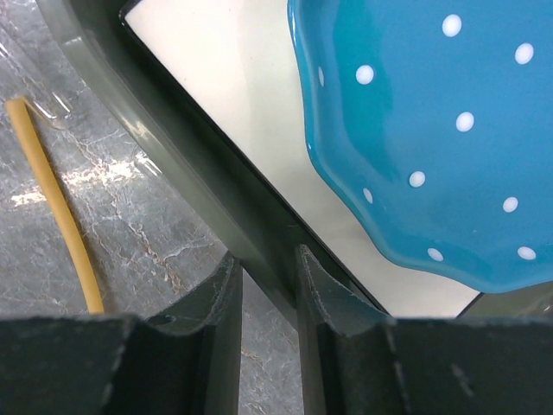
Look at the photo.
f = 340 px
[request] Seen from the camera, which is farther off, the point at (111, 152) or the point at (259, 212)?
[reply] point at (111, 152)
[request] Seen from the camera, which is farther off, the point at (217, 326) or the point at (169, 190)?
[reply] point at (169, 190)
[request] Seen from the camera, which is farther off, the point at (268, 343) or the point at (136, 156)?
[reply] point at (268, 343)
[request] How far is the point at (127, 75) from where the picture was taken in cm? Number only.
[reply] 10.9
